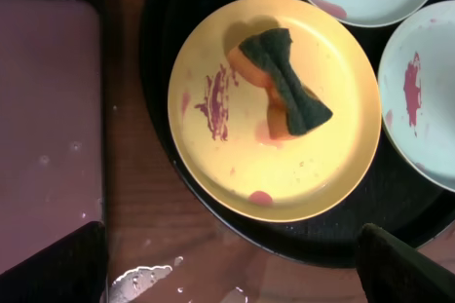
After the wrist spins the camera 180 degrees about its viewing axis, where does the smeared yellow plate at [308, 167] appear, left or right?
left
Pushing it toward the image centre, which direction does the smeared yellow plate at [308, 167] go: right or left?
left
